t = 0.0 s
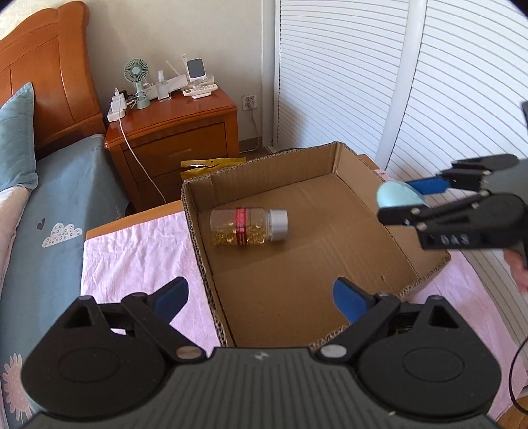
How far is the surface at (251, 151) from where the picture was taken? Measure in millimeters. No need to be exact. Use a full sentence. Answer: The camera is separated from the surface at (251, 151) by 1410 millimeters.
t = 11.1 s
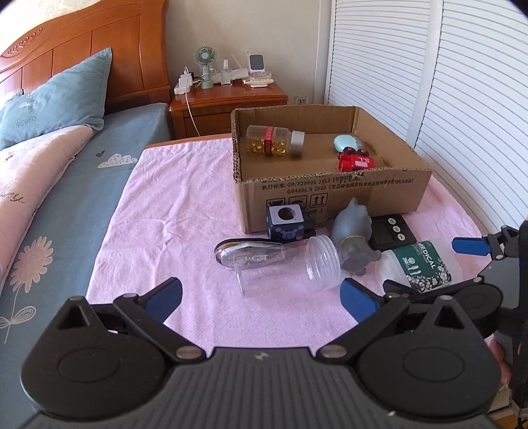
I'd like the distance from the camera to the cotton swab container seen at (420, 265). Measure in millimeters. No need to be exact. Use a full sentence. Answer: The distance between the lens and the cotton swab container seen at (420, 265) is 199 millimeters.
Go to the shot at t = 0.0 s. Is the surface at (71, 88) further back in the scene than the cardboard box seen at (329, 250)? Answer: yep
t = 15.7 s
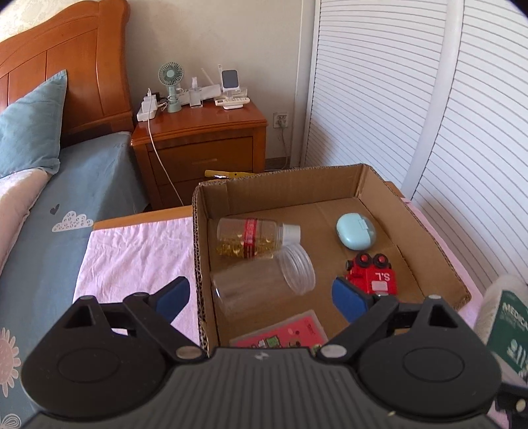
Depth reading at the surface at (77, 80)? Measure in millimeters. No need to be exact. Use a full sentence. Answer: From the viewpoint of this photo, the surface at (77, 80) is 628 millimeters away.
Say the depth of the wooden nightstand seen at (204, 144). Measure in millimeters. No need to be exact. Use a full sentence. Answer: The wooden nightstand seen at (204, 144) is at a depth of 791 millimeters.
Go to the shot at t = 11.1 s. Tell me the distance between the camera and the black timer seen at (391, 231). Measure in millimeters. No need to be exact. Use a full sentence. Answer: The distance between the camera and the black timer seen at (391, 231) comes out to 277 millimeters.
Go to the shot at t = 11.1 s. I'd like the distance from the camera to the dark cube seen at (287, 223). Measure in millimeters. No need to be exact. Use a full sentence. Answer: By my estimate, the dark cube seen at (287, 223) is 236 millimeters from the camera.
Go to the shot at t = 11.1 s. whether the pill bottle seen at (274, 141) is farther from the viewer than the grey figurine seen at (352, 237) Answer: yep
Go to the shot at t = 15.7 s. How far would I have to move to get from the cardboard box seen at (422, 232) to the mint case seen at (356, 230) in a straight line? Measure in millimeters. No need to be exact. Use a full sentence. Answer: Taking depth into account, the cardboard box seen at (422, 232) and the mint case seen at (356, 230) are 85 millimeters apart.
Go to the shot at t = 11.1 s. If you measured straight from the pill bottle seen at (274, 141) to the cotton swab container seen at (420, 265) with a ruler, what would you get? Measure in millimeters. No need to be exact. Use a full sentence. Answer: The pill bottle seen at (274, 141) and the cotton swab container seen at (420, 265) sit about 269 millimeters from each other.
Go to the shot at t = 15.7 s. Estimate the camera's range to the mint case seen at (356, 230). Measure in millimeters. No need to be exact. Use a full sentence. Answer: The mint case seen at (356, 230) has a depth from the camera of 288 millimeters.
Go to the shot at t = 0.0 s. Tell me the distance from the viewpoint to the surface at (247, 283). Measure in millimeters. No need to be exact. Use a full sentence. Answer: The distance between the lens and the surface at (247, 283) is 272 millimeters.
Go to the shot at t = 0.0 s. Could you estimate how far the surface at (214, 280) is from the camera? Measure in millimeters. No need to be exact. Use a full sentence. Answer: The photo places the surface at (214, 280) at a depth of 272 millimeters.
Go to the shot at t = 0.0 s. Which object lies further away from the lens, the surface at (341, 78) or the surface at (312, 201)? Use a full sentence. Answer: For the surface at (341, 78) versus the surface at (312, 201), the deeper object is the surface at (341, 78).
